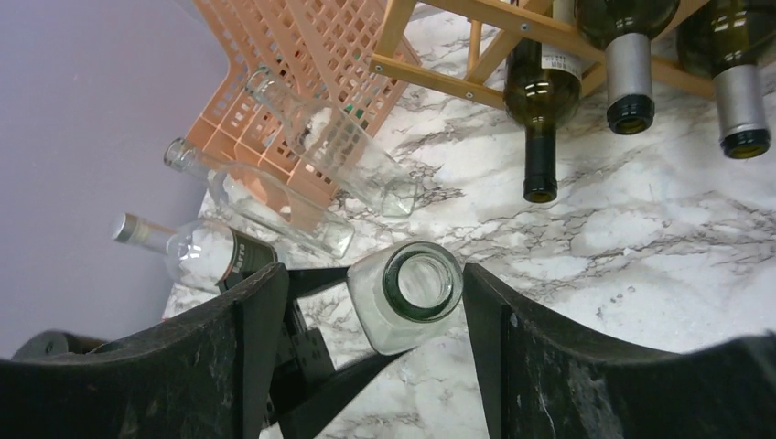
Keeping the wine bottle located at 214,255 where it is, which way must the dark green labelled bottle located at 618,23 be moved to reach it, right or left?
Left
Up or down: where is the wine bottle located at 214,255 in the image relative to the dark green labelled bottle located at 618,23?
Down
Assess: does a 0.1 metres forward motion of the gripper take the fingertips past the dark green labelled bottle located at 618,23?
No
